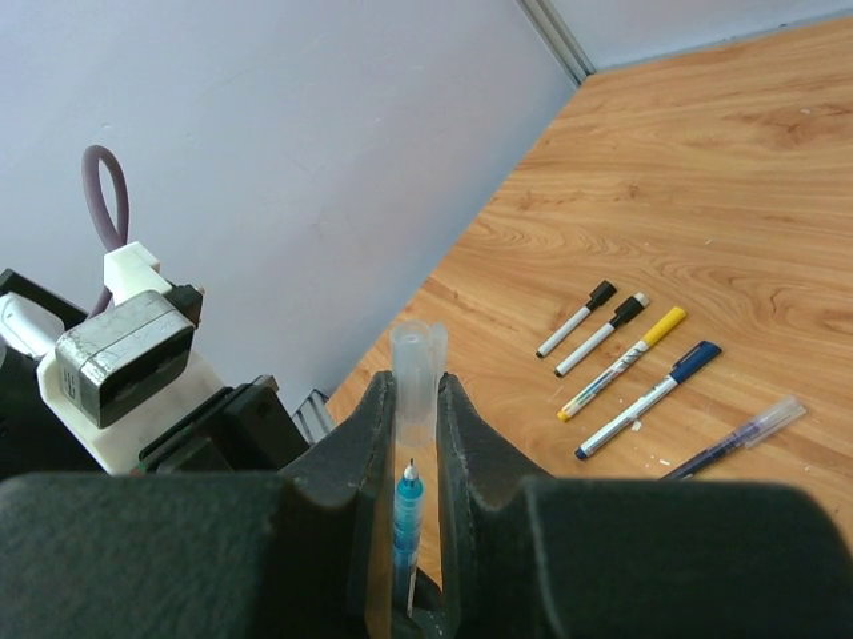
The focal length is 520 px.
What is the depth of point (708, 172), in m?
0.533
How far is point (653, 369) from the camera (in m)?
0.437
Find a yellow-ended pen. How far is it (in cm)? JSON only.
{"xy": [676, 313], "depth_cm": 44.3}
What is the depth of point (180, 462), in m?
0.198
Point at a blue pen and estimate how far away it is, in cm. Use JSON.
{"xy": [703, 352], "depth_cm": 40.2}
